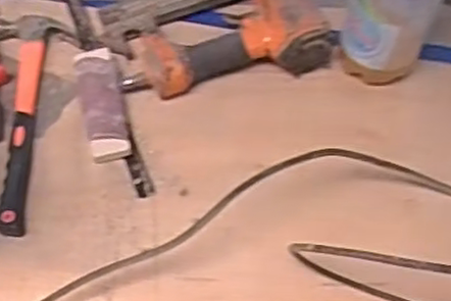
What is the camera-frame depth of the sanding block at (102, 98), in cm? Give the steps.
Opposite edges: (92, 49), (112, 160)
Physical size across the view ~ 12.2 cm
Apparent size = sqrt((112 - 92)**2 + (160 - 49)**2) = 113 px
Focal length ~ 710 px
Depth = focal length * physical size / apparent size = 710 * 12.2 / 113 = 76.7 cm
